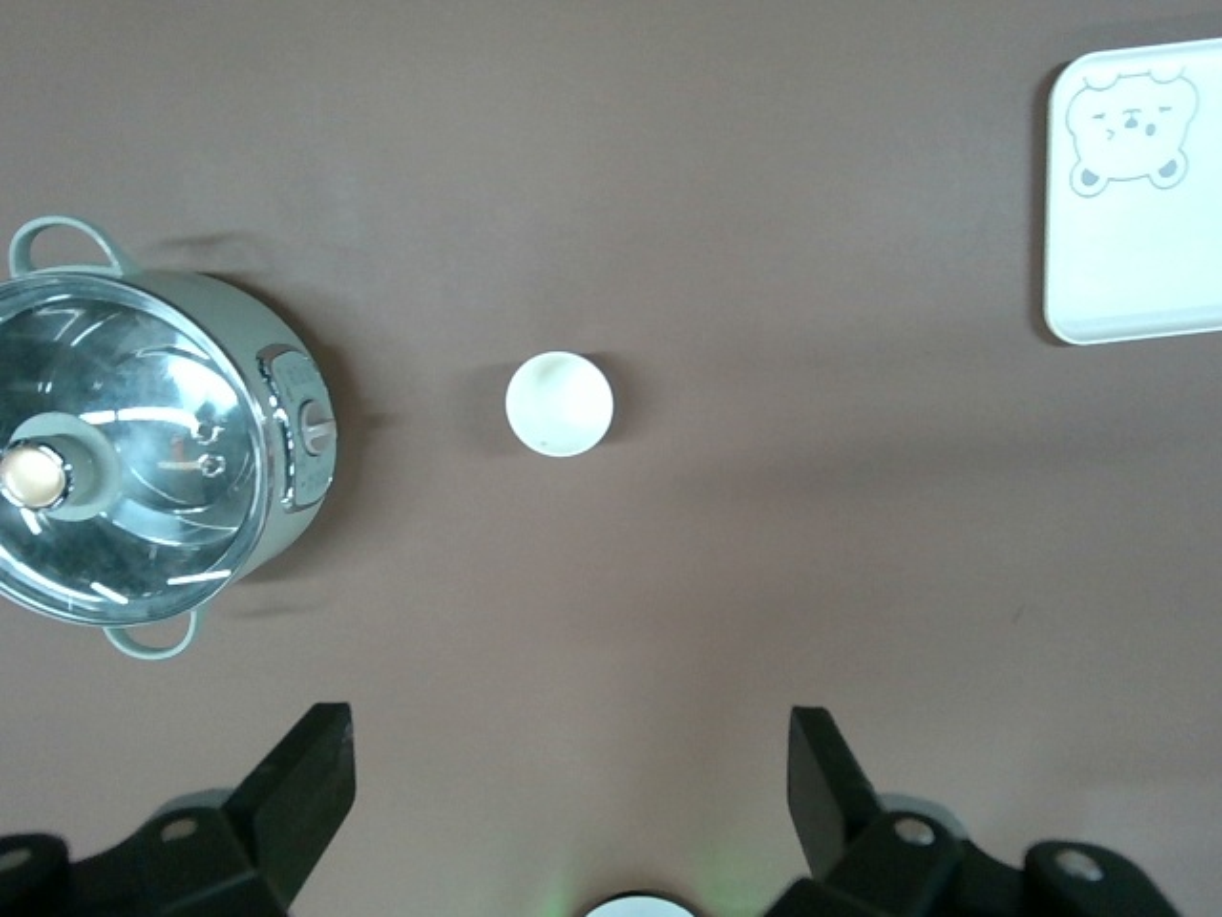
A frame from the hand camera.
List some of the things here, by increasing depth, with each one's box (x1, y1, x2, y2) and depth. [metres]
white round object: [0, 445, 69, 510]; 0.442 m
electric cooking pot: [0, 216, 336, 659]; 0.538 m
white round object: [506, 352, 613, 457]; 0.540 m
white rectangular tray: [1044, 38, 1222, 344]; 0.587 m

